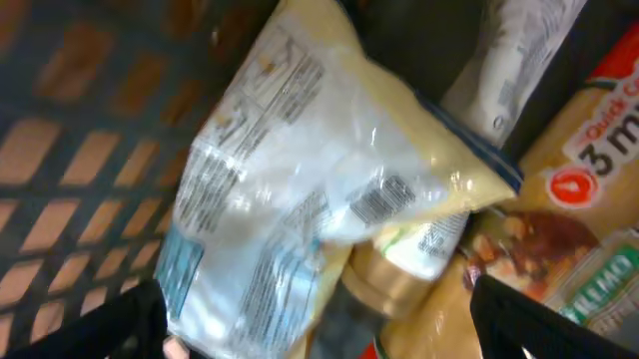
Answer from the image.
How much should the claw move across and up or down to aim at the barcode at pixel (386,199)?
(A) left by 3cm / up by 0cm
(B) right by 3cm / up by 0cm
(B) right by 3cm / up by 0cm

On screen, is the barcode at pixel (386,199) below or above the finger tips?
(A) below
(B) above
(B) above

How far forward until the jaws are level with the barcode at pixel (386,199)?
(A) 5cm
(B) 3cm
(A) 5cm

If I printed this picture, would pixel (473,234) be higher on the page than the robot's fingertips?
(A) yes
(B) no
(A) yes

